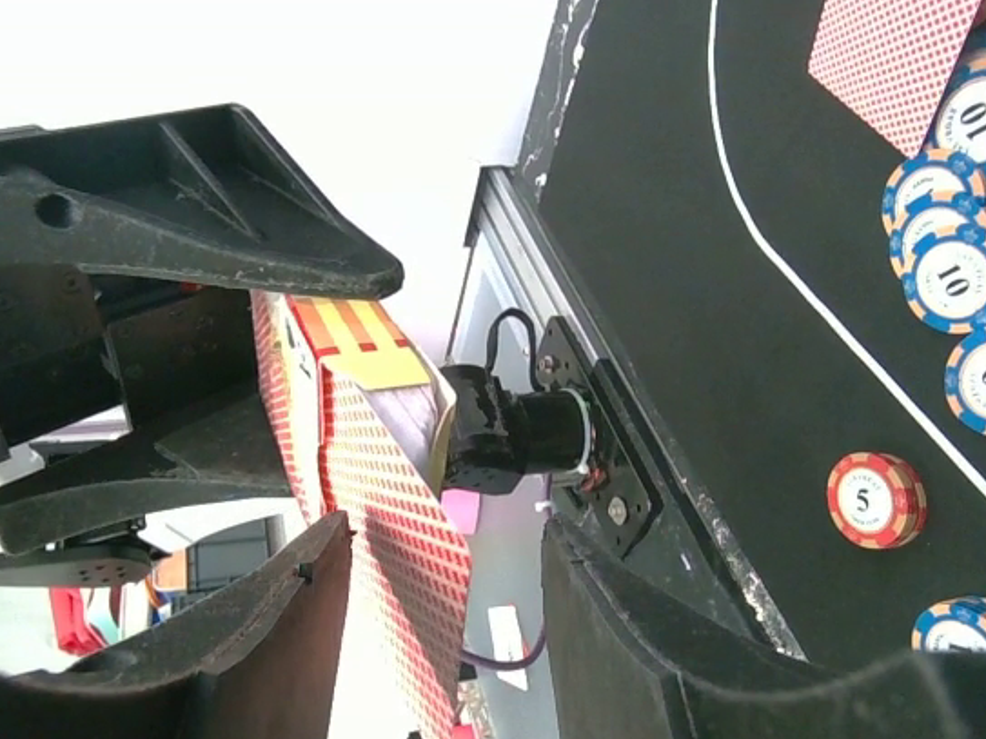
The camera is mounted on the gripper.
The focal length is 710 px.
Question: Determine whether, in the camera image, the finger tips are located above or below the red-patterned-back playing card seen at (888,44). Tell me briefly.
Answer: The finger tips appear below the red-patterned-back playing card seen at (888,44) in the camera image.

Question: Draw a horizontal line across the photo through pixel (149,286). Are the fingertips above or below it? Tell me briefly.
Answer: The fingertips appear below pixel (149,286) in the photo.

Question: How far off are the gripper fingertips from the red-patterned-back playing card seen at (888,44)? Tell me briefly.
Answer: Roughly 0.269 m.

